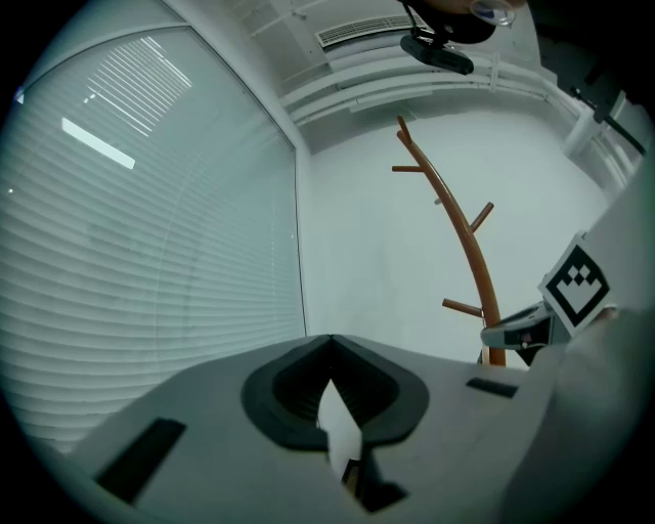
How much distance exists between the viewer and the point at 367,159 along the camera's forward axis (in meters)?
0.97

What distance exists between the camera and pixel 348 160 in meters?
1.03

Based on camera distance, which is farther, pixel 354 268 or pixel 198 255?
pixel 354 268

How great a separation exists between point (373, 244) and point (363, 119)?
4.006ft

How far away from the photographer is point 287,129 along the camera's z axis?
2.676ft

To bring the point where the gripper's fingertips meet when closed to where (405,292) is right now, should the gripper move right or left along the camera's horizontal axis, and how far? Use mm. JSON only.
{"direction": "right", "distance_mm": 381}

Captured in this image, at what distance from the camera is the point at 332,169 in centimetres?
106.1

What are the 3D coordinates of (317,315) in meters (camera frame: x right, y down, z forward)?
(-0.054, 0.269, 0.735)

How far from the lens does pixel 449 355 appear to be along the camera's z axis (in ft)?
1.87

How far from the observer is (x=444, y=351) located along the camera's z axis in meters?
0.59

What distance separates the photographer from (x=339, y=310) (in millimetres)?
824

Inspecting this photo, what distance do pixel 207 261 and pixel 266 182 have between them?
43.0 centimetres

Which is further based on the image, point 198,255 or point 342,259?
point 342,259

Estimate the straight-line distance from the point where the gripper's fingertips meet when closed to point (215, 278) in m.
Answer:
0.38

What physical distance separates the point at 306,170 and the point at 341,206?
1.221 feet

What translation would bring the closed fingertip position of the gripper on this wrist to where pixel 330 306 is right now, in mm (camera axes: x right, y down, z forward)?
(-1, 202, 738)

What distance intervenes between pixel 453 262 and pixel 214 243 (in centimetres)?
99.5

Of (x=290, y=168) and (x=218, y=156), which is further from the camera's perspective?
(x=290, y=168)

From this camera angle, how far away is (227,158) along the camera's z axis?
0.41m

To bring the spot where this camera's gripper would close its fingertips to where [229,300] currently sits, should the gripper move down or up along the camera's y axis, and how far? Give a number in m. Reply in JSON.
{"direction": "down", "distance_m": 0.051}

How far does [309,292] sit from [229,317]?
40.2 cm

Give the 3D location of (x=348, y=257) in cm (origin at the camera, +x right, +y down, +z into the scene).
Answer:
(11.2, -2.2, 87.1)

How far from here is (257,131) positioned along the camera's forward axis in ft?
1.85

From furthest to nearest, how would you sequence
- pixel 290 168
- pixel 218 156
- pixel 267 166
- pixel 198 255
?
pixel 290 168
pixel 267 166
pixel 218 156
pixel 198 255

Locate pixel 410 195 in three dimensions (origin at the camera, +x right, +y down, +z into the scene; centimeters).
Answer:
(48.7, -38.9, 81.5)

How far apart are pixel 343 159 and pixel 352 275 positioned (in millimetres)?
885

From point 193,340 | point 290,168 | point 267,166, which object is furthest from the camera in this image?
point 290,168
